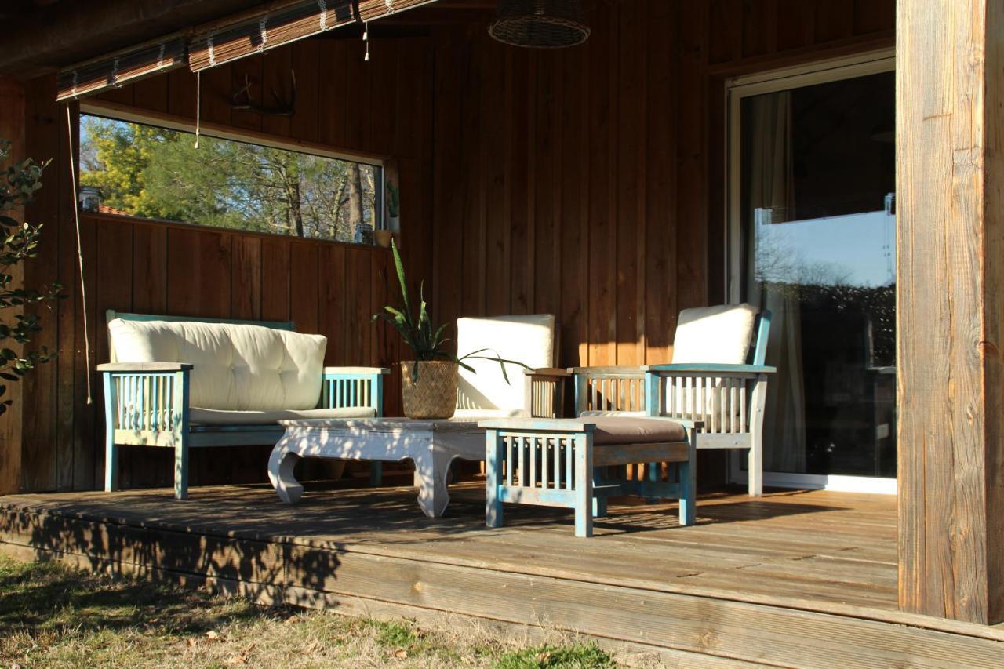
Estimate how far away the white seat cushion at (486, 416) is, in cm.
555.5
